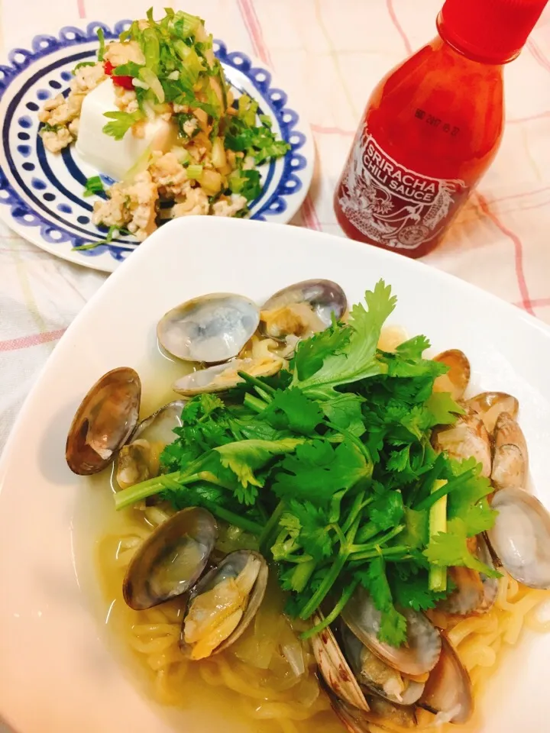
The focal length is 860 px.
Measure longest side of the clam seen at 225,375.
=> I'd guess 1.5 inches.
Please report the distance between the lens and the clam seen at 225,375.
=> About 11.6 inches from the camera.
